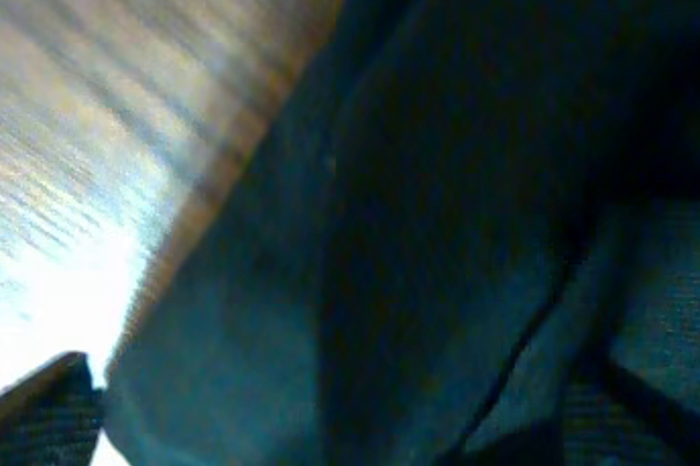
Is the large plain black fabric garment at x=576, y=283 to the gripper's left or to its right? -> Right.
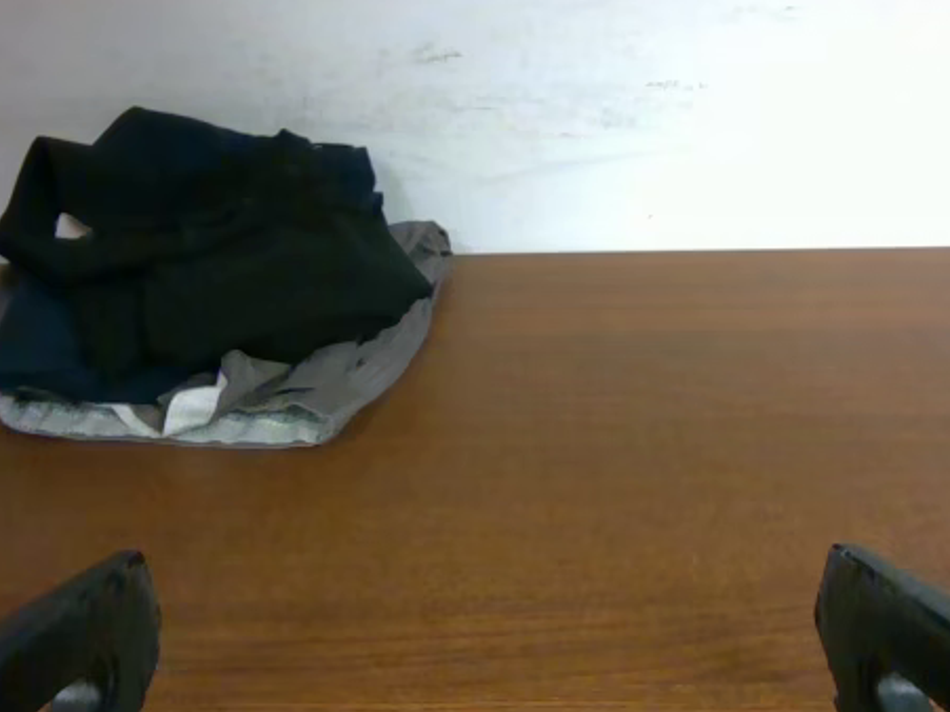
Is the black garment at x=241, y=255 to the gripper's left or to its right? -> Left.
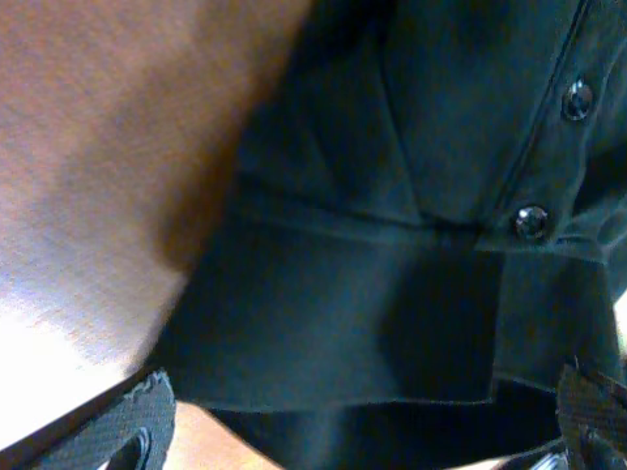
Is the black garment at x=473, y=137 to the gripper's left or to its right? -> Right.
